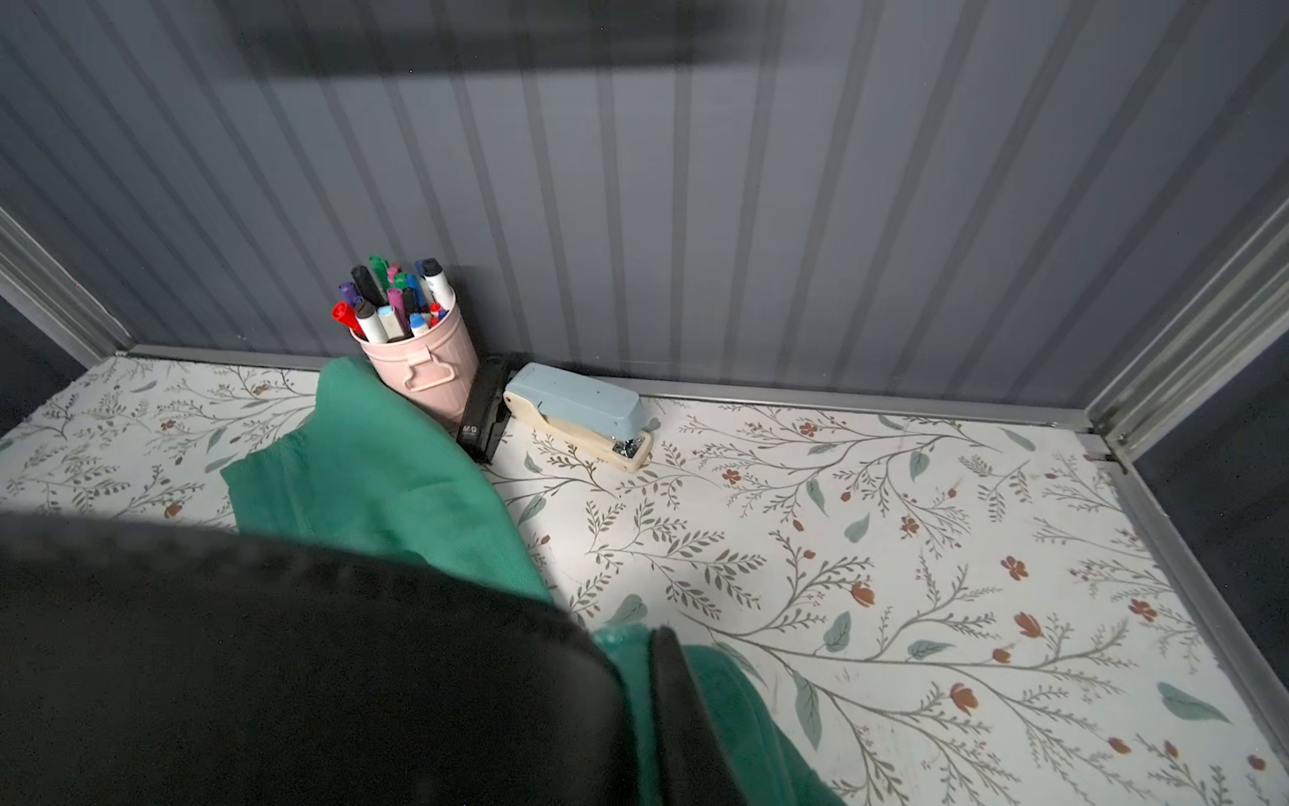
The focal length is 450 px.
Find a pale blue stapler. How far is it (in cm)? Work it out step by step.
Position in the image: (588, 412)
Opposite edges: (511, 379), (653, 441)
Size in the image = sqrt((653 - 511)^2 + (441 - 379)^2) = 155 px
Physical size ≈ 14.7 cm
Depth = focal length * physical size / size in the image = 450 * 14.7 / 155 = 42.7 cm
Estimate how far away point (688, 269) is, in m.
0.418
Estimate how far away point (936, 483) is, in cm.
38.7
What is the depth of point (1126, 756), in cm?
26.6
